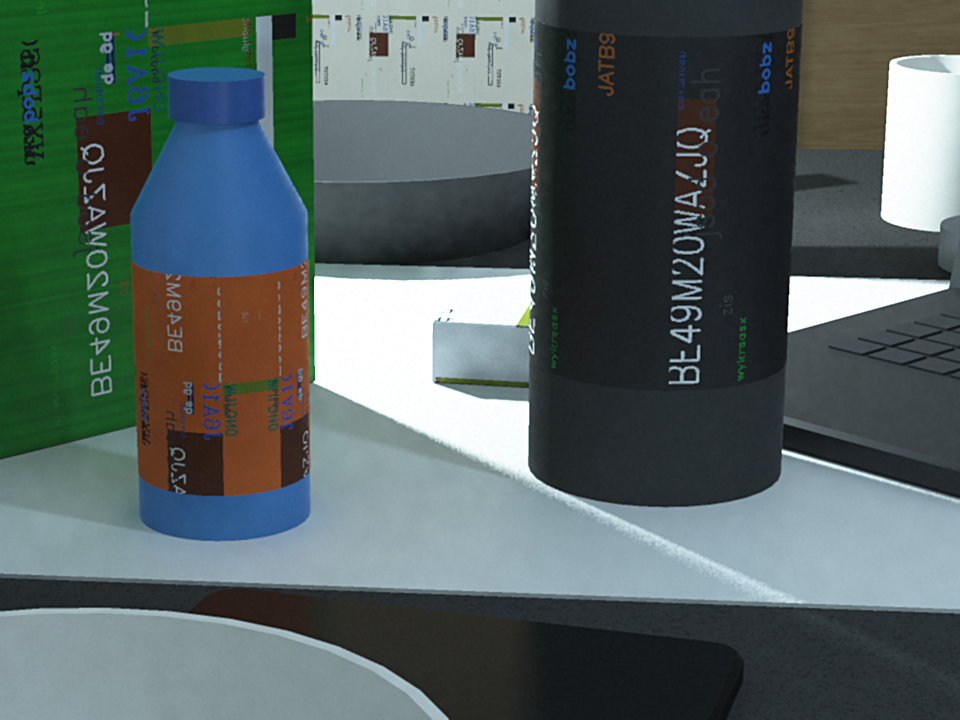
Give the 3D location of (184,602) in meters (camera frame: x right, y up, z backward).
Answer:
(-0.087, -0.071, -0.682)

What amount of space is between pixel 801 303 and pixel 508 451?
258 mm

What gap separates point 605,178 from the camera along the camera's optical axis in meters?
0.740

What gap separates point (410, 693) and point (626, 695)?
0.152 m

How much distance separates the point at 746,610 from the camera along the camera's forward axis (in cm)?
68.0

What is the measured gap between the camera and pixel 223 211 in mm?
704

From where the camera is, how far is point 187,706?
495 millimetres

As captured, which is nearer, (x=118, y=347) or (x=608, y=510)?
(x=608, y=510)

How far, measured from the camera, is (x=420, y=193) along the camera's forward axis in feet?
3.536

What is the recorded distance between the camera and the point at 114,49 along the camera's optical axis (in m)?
0.805

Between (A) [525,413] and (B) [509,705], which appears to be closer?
(B) [509,705]

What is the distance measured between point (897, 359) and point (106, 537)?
329 mm

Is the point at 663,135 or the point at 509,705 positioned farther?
the point at 663,135

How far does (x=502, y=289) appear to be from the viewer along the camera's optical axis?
948mm

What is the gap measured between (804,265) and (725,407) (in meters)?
0.365

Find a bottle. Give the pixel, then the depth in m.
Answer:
[221,321], 0.710 m

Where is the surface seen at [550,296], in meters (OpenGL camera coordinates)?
(0.023, 0.021, -0.767)

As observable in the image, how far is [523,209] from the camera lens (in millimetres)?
1128
